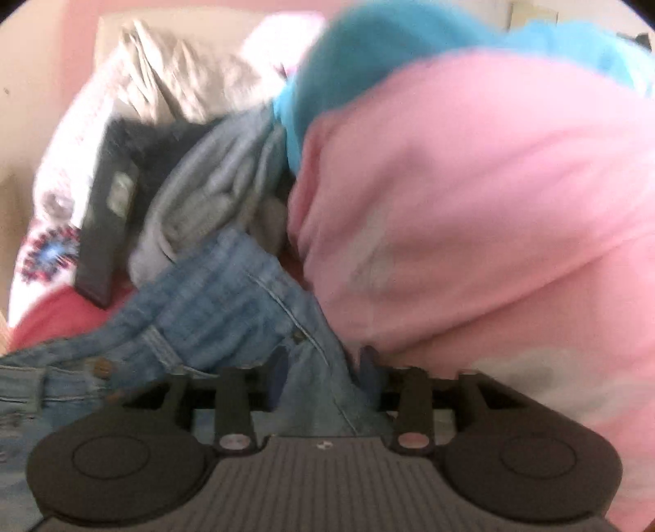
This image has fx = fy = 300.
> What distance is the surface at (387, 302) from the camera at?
roughly 168 mm
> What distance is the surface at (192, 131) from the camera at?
roughly 302 mm
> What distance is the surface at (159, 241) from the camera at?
roughly 264 mm
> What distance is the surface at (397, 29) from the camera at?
roughly 137 mm
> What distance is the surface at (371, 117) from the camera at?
roughly 158 mm
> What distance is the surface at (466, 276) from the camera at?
roughly 129 mm
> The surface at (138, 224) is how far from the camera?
roughly 292 mm
